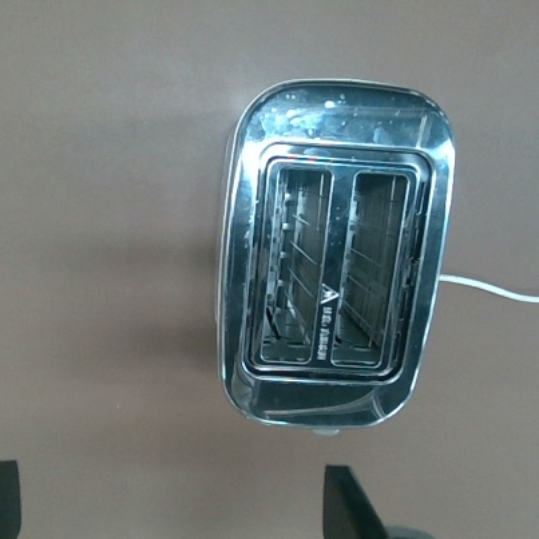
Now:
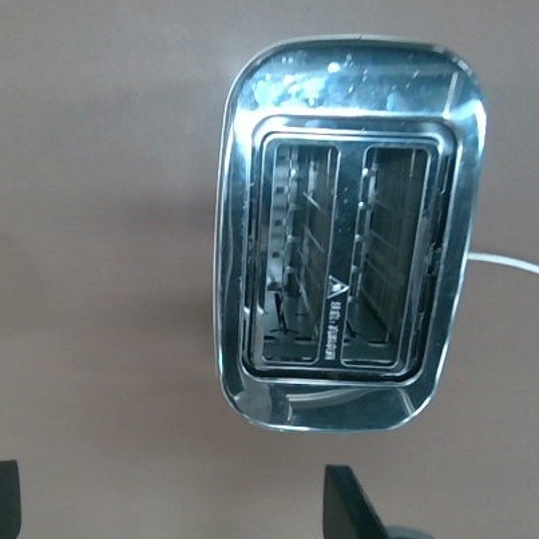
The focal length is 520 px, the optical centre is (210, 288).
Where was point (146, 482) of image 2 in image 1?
[136, 491]
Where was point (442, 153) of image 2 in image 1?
[419, 179]
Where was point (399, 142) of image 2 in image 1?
[383, 169]
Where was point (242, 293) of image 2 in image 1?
[245, 297]
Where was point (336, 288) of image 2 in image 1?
[328, 294]
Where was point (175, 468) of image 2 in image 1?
[165, 477]
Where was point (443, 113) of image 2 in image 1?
[420, 145]
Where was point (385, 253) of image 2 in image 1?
[367, 269]
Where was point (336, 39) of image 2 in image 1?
[331, 81]
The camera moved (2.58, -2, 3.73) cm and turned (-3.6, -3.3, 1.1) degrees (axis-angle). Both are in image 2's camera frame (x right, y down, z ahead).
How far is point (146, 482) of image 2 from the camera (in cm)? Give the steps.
Match in image 1: (136, 491)
Lens distortion: small
With the camera's turn undone = (136, 491) rotated by (3.6, 3.3, -1.1) degrees = (171, 454)
Shift in y = 454 - 482 = -28 px
Pixels from centre = 454 - 288 = 166 px
Depth = (focal length · move down - pixels from centre · move ahead) / shift = (520 · (-2) - 166 · 3.73) / (-28) = (-1040 - 619.18) / (-28) = -1659.18 / (-28) = 59.3 cm
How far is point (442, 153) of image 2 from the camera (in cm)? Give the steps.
Match in image 1: (419, 179)
Lens distortion: small
With the camera's turn undone = (419, 179) rotated by (3.6, 3.3, -1.1) degrees = (456, 137)
Shift in y = 137 - 153 = -16 px
Pixels from centre = 137 - 288 = -151 px
Depth = (focal length · move down - pixels from centre · move ahead) / shift = (520 · (-2) - (-151) · 3.73) / (-16) = (-1040 - (-563.23)) / (-16) = -476.77 / (-16) = 29.8 cm
